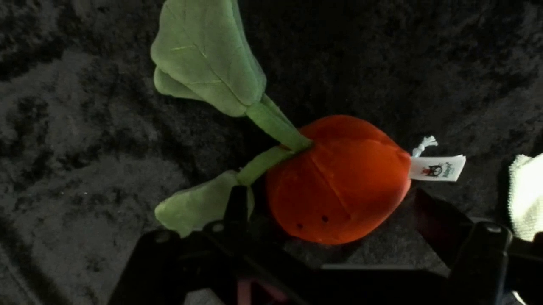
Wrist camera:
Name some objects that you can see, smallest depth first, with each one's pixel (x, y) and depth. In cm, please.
red radish plush toy: [333, 179]; 15.5 cm
white cloth: [525, 205]; 22.2 cm

